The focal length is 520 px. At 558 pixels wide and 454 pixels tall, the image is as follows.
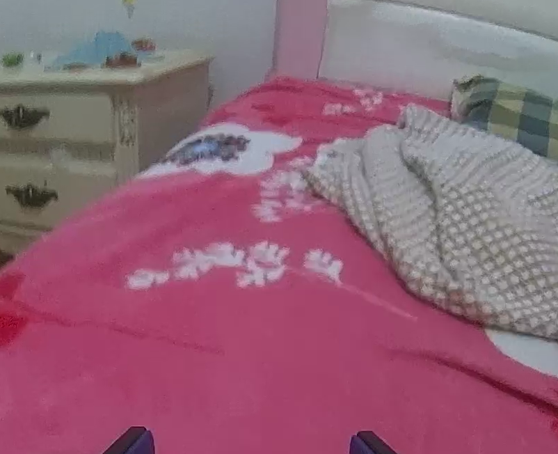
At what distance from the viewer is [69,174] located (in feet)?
3.332

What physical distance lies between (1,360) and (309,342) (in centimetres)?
21.5

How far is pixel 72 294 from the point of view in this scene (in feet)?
1.253

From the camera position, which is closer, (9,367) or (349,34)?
(9,367)

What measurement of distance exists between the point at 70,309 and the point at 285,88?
770 millimetres

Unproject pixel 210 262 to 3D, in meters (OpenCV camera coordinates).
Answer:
(-0.058, 0.030, 0.442)

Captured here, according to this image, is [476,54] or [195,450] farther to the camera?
[476,54]

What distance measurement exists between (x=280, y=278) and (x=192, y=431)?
0.178 meters

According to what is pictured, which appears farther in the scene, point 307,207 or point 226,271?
point 307,207

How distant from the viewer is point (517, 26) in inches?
37.81

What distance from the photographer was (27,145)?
101.6cm

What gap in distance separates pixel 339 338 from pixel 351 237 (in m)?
0.162

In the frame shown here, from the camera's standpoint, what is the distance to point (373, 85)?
1.088 m

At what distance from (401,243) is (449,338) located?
0.116 meters

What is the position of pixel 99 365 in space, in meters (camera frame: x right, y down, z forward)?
(-0.116, 0.087, 0.316)

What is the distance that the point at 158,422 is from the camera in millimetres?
280

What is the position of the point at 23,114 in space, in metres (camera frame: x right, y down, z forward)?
(-0.525, -0.253, 0.988)

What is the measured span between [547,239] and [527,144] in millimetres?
395

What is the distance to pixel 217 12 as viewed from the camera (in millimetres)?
1222

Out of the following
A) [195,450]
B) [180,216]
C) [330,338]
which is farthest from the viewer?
[180,216]

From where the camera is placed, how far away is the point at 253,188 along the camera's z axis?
59.0 cm

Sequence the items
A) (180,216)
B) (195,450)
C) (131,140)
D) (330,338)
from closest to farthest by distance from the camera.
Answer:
(195,450), (330,338), (180,216), (131,140)

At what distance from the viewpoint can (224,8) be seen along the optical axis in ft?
3.977
